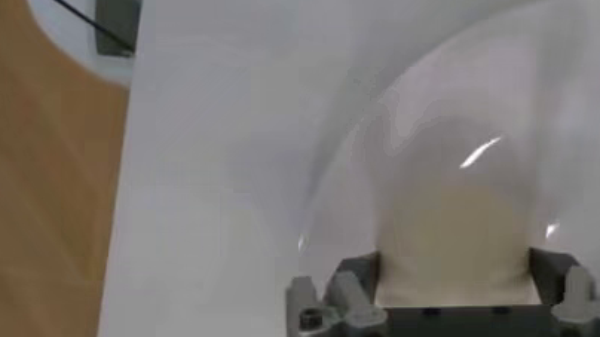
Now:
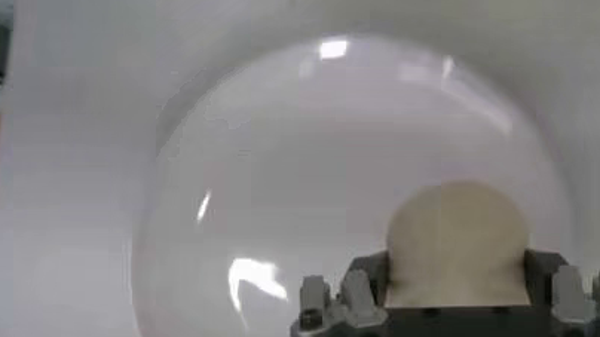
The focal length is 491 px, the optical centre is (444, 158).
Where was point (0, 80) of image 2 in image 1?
[129, 53]
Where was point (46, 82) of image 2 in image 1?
[183, 59]
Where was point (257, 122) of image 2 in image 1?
[461, 124]
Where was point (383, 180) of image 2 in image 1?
out of view
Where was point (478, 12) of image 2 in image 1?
out of view
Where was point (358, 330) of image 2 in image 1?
on the gripper
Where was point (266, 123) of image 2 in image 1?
[473, 126]
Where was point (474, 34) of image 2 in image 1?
out of view
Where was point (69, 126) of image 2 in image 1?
[208, 119]
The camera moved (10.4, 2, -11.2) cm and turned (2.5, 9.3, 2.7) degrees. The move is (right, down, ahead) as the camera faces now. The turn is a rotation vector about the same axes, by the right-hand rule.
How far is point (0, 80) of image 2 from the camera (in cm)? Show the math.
Match in image 1: (129, 53)
Lens distortion: too large to triangulate
Depth ≈ 85.3 cm
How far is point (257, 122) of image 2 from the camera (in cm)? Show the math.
Match in image 1: (461, 124)
Lens distortion: small
Without the rotation = (461, 124) rotated by (-2.5, -9.3, -2.7) degrees = (380, 146)
Disparity in x = 380 - 257 = 123 px
Pixels from centre = 380 - 444 = -64 px
Depth = (focal length × move right - pixels from centre × move ahead) / disparity = (491 × 10.4 - (-64) × (-11.2)) / 123 = (5106.4 - 716.8) / 123 = 4389.6 / 123 = 35.7 cm
